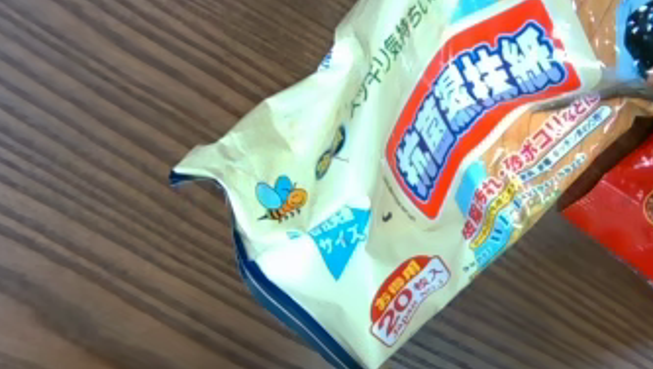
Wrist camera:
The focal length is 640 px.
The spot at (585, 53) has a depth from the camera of 22.1 centimeters.
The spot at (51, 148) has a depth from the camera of 23.1 centimeters.
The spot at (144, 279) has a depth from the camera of 25.3 centimeters.
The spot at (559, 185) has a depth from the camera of 25.5 centimeters.
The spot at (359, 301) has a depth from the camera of 22.3 centimeters.
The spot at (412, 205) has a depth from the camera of 22.7 centimeters.
